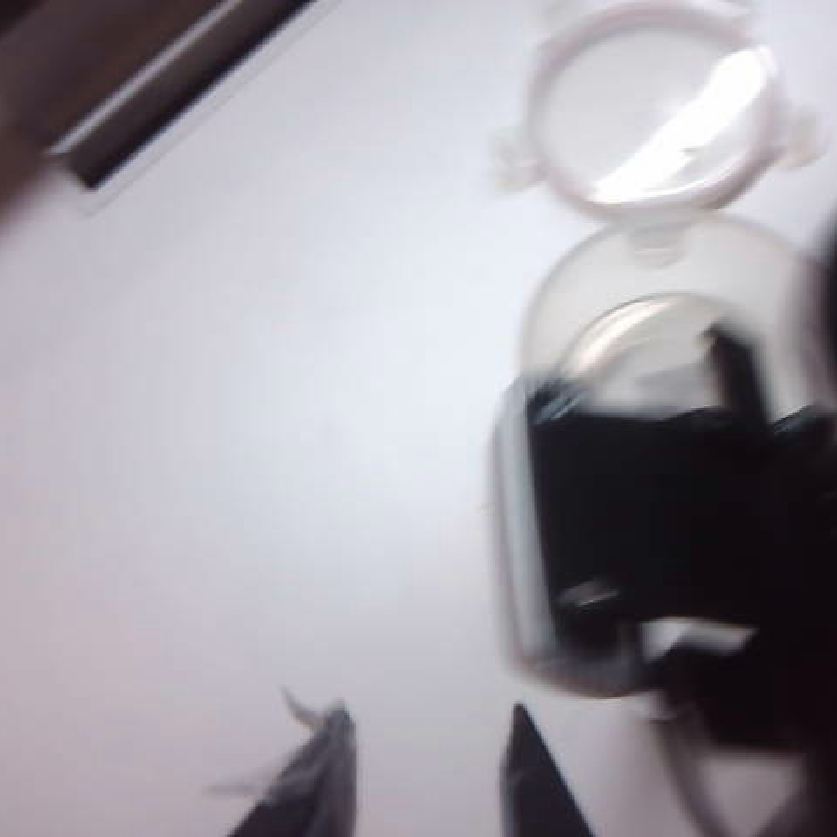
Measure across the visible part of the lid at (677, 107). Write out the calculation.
Actual span ≈ 16.2 cm
Endpoints: (526, 116), (786, 102)
Span in the image = √((786 − 526)² + (116 − 102)²) = 260 px
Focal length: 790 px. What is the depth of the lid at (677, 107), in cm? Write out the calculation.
Distance from the camera = focal length × actual span ÷ span in the image = 790 × 16.2 ÷ 260 = 49.2 cm
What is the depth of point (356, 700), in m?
0.42
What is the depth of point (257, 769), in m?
0.42
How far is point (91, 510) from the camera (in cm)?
47.7
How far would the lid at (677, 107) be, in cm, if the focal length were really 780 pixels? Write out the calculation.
Distance from the camera = focal length × actual span ÷ span in the image = 780 × 16.2 ÷ 260 = 48.6 cm
